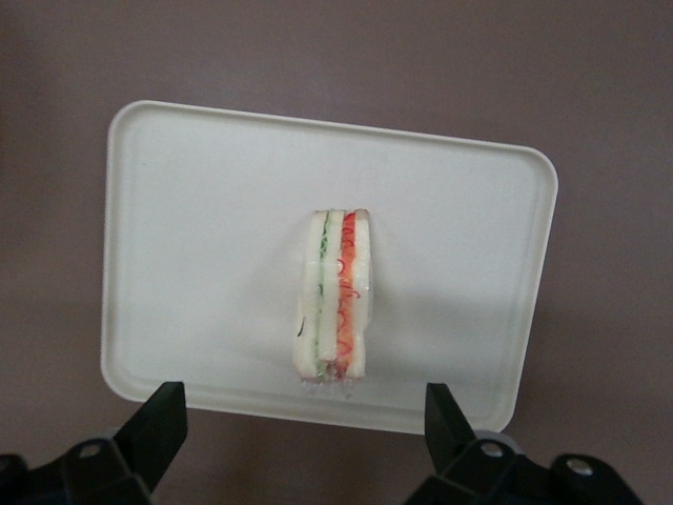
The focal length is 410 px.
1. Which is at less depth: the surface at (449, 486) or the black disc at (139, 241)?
not found
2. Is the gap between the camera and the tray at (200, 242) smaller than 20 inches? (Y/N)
Y
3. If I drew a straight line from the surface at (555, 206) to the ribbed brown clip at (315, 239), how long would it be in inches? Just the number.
no ribbed brown clip visible
